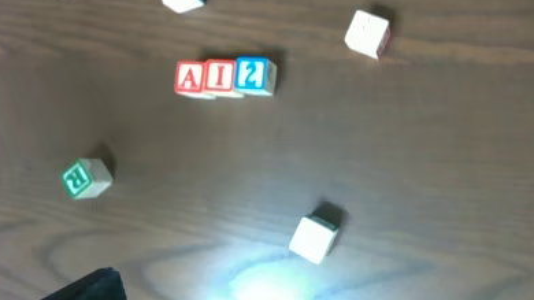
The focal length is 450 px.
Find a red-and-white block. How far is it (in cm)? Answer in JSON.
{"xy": [191, 77], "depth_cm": 41.7}
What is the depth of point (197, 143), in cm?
44.4
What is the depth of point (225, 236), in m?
0.432
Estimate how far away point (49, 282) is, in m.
0.467
